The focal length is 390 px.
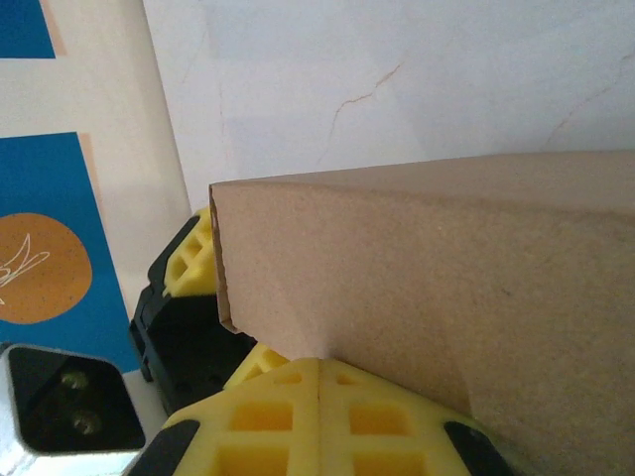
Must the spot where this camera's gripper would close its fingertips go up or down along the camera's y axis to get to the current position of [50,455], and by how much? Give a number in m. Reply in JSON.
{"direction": "down", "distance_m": 0.029}

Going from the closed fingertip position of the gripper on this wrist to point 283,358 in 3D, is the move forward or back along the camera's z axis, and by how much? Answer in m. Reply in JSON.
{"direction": "forward", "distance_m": 0.035}

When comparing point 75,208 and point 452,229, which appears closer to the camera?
point 452,229

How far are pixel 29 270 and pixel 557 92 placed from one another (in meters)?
0.67

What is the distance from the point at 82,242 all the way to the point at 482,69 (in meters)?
0.61

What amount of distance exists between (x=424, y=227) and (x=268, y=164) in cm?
35.1

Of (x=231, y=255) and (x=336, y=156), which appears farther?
(x=336, y=156)

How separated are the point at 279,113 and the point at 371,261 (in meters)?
0.32

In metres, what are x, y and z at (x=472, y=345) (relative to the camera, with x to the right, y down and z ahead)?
(0.025, 0.017, 0.062)

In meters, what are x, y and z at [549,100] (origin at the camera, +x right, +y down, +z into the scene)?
(0.109, -0.064, 0.180)

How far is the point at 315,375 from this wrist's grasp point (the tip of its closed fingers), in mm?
15

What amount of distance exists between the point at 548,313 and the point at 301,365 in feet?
0.17

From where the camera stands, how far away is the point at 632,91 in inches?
6.13

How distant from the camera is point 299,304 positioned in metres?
0.10

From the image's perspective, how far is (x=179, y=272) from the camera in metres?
0.18

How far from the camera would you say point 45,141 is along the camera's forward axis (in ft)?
1.87

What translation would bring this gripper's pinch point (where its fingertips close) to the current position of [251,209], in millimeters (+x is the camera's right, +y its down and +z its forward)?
(-19, -41, 14)

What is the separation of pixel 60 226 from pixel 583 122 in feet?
2.15

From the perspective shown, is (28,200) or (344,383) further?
(28,200)

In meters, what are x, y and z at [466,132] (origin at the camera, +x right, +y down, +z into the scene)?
(0.085, -0.059, 0.217)

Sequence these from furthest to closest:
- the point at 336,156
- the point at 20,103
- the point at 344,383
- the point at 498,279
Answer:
the point at 20,103 > the point at 336,156 > the point at 344,383 > the point at 498,279

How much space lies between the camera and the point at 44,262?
57.4 cm

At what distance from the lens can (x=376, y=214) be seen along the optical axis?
0.07 meters

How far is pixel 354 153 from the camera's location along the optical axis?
0.966ft

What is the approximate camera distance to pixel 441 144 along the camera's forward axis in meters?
0.23

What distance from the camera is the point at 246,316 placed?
0.12m

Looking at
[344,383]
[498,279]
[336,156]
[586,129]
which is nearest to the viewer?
[498,279]
